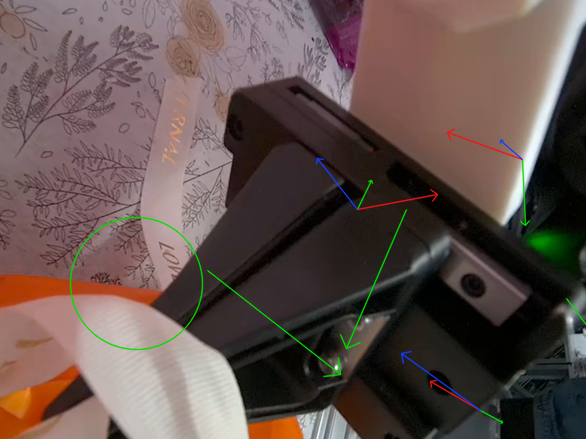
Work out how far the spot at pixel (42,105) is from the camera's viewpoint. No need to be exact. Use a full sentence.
The spot at pixel (42,105) lies at roughly 0.19m from the camera.
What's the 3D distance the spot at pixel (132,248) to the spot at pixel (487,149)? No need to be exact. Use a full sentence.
From the spot at pixel (132,248) to the spot at pixel (487,149) it is 0.17m.
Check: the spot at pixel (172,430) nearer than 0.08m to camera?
yes
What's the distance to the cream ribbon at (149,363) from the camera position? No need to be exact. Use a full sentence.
The z-distance from the camera to the cream ribbon at (149,363) is 0.07m.
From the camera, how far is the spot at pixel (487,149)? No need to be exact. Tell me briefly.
The depth of the spot at pixel (487,149) is 0.10m.
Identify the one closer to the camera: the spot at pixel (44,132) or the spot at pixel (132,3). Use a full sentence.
In this photo, of the spot at pixel (44,132) and the spot at pixel (132,3), the one closer to the camera is the spot at pixel (44,132).
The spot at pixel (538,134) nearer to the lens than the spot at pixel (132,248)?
yes
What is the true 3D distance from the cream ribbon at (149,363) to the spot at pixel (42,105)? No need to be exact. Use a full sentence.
The straight-line distance between the cream ribbon at (149,363) and the spot at pixel (42,105) is 0.16m.
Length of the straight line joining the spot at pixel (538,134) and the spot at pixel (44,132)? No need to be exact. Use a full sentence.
The direct distance between the spot at pixel (538,134) and the spot at pixel (44,132) works out to 0.19m.
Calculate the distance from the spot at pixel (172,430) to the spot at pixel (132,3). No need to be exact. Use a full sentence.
As the crow flies, the spot at pixel (172,430) to the spot at pixel (132,3) is 0.25m.
